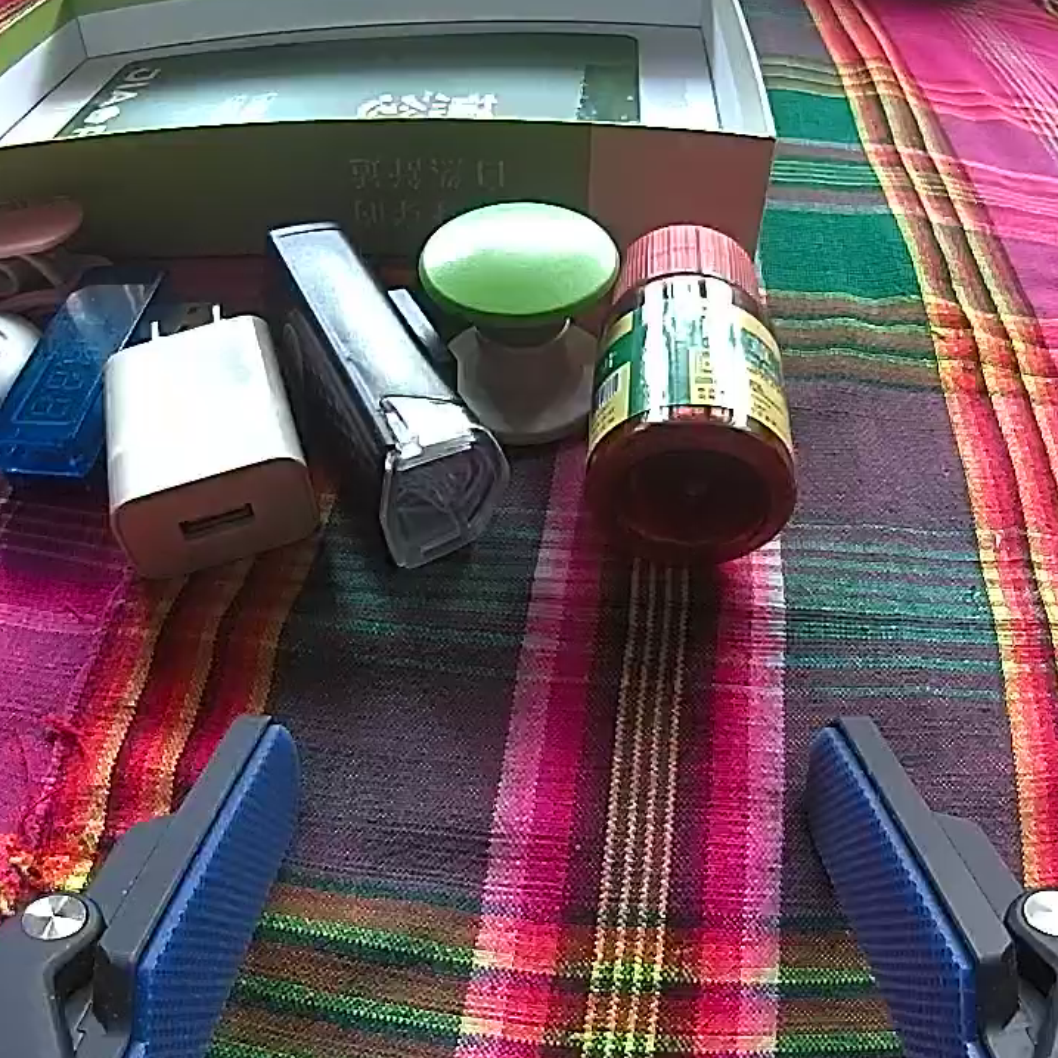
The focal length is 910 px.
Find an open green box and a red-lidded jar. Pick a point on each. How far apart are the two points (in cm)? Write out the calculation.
Open green box: at (316, 177), depth ≈ 18.2 cm
Red-lidded jar: at (692, 413), depth ≈ 12.4 cm
Gap in the image plane ≈ 9.0 cm
Depth gap = 18.2 - 12.4 = 5.8 cm
Total distance = √(gap in the image plane² + depth gap²) = √(9.0² + 5.8²) = 10.7 cm
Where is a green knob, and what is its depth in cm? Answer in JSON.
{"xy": [515, 281], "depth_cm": 14.5}
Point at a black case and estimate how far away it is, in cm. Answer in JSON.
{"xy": [369, 393], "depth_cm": 13.2}
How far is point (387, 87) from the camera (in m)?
0.253
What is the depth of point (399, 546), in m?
0.139
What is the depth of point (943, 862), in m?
0.081
